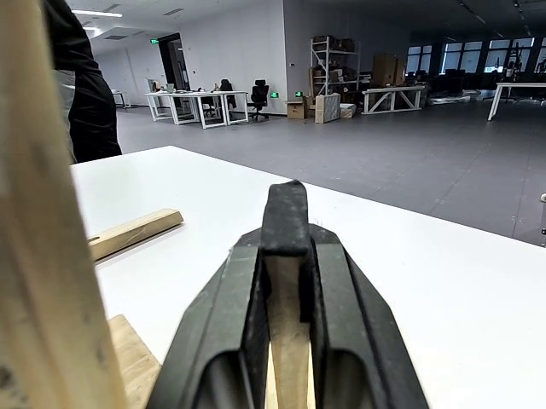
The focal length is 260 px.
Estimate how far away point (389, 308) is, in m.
0.062
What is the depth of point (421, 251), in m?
0.298
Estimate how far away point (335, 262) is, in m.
0.072
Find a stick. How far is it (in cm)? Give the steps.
Position in the image: (122, 236)
Edges: (130, 221), (139, 241)
Size in the image = sqrt((139 - 130)^2 + (241 - 221)^2) = 22 px
Actual size: about 2.9 cm
Depth = focal length * actual size / size in the image = 260 * 2.9 / 22 = 34.3 cm
